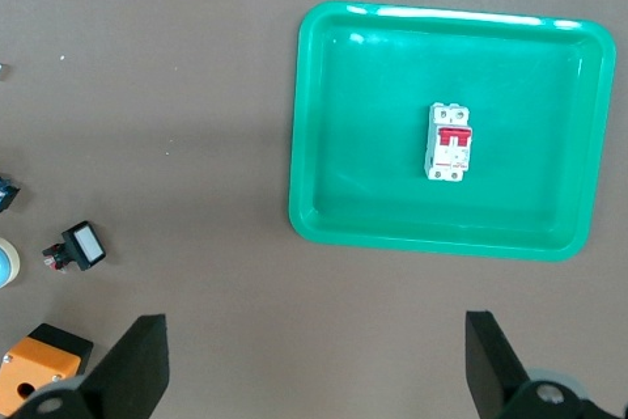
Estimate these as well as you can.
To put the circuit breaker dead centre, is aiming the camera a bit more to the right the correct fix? yes
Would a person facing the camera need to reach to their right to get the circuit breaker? no
